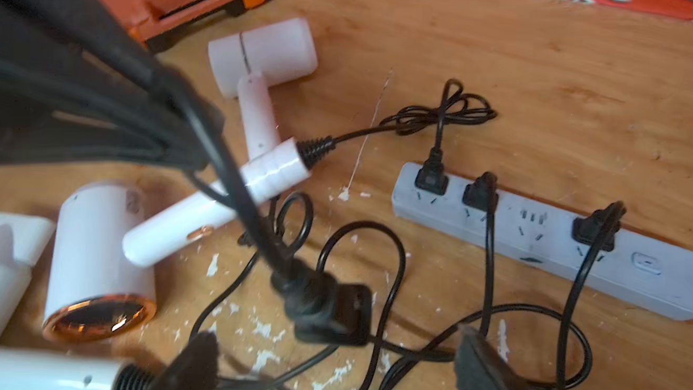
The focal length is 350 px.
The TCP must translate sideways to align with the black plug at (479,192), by 117 mm to the right.
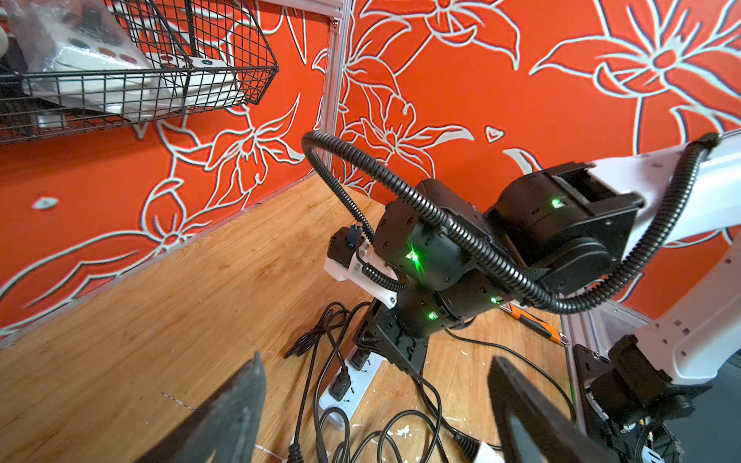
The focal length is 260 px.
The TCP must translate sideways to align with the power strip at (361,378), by 19 mm to the left.
